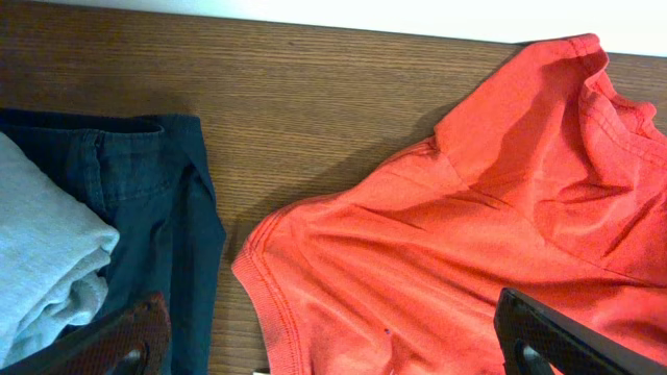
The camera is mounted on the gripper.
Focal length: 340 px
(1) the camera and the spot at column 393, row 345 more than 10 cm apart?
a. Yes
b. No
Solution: a
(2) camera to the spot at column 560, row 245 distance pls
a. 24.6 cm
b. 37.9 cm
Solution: a
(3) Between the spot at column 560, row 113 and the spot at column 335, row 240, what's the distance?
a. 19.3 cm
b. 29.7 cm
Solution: a
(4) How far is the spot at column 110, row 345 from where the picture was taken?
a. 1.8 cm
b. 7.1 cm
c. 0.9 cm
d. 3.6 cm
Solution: b
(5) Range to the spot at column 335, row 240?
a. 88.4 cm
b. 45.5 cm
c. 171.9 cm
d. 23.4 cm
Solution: d
